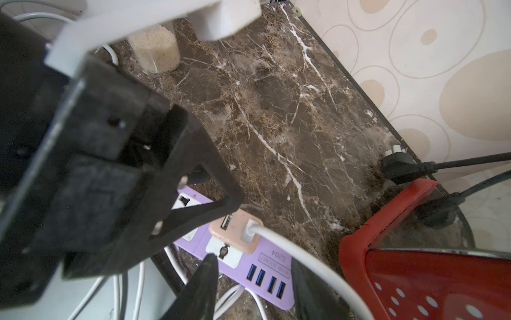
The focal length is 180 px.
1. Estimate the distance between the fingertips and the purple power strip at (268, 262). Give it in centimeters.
My estimate: 9.2 centimeters.
